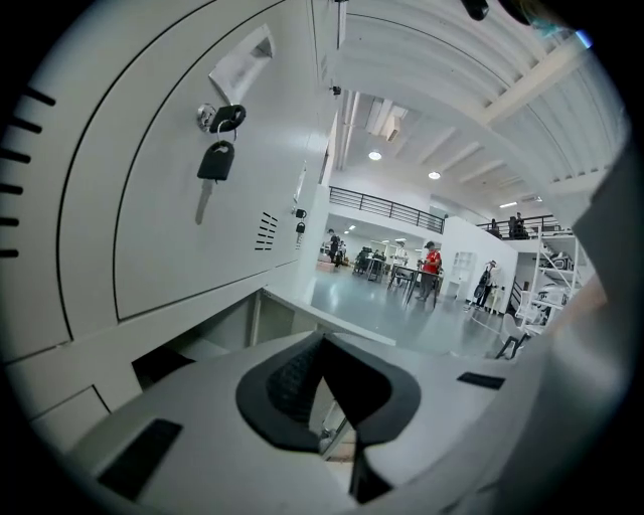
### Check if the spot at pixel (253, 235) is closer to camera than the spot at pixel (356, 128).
Yes

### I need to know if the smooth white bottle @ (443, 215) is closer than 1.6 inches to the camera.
No smooth white bottle visible

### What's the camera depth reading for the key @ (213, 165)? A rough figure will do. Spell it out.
Three inches

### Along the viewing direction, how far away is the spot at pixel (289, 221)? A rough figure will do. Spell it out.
Fourteen inches

